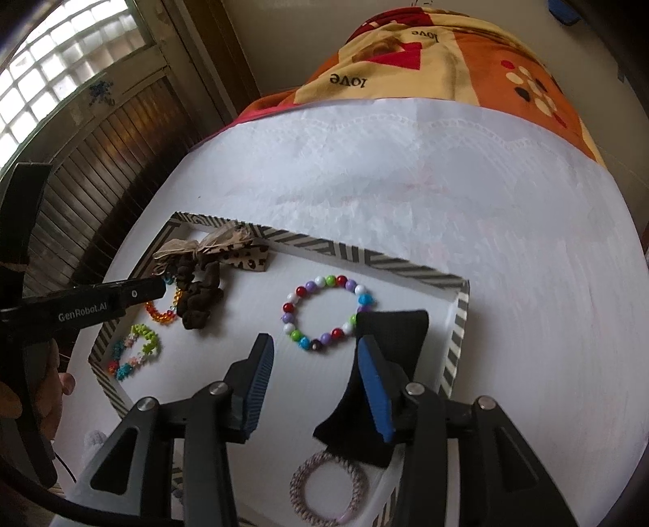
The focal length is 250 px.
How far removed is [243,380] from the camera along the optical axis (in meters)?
0.08

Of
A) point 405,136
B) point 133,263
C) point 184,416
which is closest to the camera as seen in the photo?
point 184,416

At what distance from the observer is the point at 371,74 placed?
0.26 metres

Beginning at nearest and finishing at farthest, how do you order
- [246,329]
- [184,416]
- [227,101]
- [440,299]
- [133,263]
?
[184,416] → [440,299] → [246,329] → [133,263] → [227,101]

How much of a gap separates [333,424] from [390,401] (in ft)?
0.27

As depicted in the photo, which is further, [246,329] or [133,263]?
[133,263]

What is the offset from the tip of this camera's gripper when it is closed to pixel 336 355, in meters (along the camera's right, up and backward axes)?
(0.017, -0.023, -0.052)

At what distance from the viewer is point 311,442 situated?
15.1 centimetres

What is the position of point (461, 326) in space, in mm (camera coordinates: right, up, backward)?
(95, -32, -138)

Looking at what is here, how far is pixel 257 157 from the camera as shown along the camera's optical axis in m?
0.30

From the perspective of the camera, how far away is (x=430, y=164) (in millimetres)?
219

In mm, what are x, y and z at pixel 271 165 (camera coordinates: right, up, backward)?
(-54, 143, -293)

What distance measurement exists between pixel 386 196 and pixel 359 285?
4.09 inches

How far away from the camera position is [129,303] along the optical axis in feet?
0.47

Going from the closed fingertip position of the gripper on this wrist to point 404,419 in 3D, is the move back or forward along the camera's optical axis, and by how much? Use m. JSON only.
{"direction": "back", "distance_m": 0.062}

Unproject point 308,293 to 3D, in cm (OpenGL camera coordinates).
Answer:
(-0.5, -1.4, -21.3)

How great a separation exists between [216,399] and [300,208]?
0.23m

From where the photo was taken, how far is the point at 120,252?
0.33 meters

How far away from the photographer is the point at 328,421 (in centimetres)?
13.9

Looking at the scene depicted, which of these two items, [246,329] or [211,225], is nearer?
[246,329]

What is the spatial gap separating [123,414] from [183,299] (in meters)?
0.14

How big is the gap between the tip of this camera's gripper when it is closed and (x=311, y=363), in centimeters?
6.1

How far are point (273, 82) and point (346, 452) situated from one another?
0.81m

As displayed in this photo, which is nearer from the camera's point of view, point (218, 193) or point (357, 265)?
point (357, 265)

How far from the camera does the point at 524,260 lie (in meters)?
0.17

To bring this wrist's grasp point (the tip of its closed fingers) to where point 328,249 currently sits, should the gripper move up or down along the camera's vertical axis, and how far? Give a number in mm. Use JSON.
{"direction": "up", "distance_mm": 59}

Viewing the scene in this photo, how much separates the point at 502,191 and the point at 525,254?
7.0 cm
